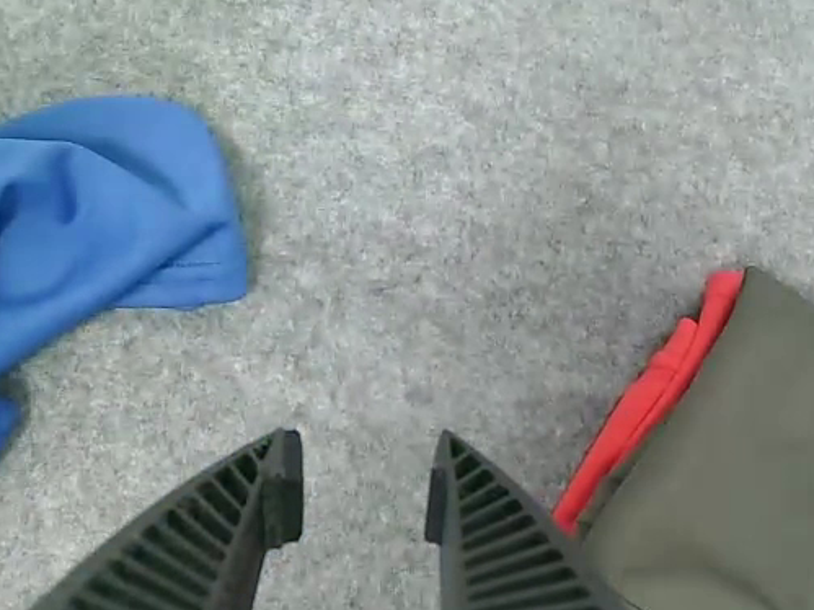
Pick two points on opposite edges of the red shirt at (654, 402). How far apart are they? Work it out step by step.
Real size ≈ 2.0 cm
Opposite edges: (631, 385), (668, 412)
Size in the image = sqrt((668 - 631)^2 + (412 - 385)^2) = 46 px
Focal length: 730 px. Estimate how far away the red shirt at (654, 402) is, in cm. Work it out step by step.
Depth = focal length * real size / size in the image = 730 * 2.0 / 46 = 31.7 cm
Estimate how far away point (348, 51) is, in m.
0.336
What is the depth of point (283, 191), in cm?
32.5
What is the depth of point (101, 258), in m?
0.274
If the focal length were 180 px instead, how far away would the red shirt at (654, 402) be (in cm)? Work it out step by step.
Depth = focal length * real size / size in the image = 180 * 2.0 / 46 = 7.8 cm
